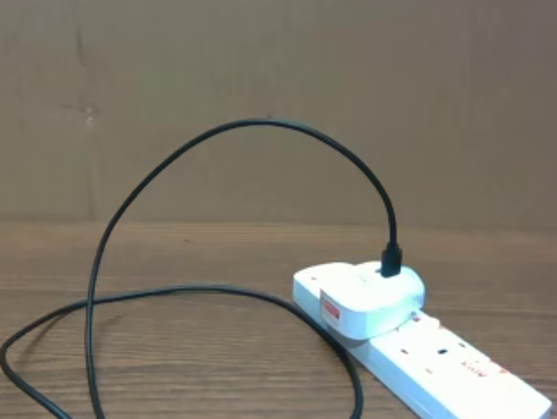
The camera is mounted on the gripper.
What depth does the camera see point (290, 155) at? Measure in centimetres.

61.8 centimetres.

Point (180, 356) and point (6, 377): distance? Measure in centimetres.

12.4 centimetres.

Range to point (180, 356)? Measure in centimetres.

40.9 centimetres.

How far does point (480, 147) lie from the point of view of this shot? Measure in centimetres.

62.4 centimetres.

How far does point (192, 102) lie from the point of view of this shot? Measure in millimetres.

595 millimetres.

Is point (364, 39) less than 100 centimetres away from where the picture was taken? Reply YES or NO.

YES.

